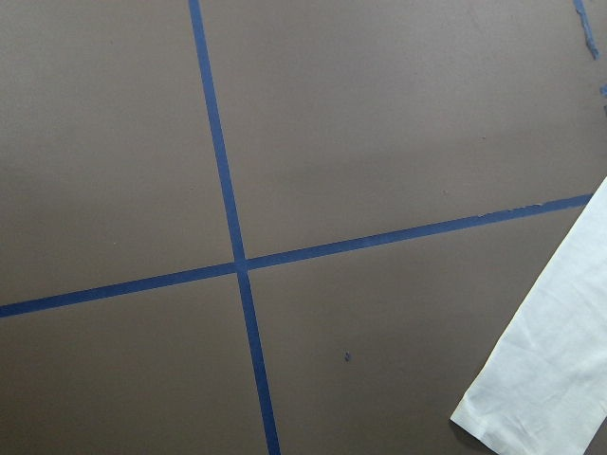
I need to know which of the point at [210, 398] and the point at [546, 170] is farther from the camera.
point at [546, 170]
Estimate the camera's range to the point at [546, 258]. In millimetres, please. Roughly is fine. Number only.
432
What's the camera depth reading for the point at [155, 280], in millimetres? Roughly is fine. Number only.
394
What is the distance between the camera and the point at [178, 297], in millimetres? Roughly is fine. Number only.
394
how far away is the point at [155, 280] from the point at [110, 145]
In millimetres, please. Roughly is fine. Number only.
131
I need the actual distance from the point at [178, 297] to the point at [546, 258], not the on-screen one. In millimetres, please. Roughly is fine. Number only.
353
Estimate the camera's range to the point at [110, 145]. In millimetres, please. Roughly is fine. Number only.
406
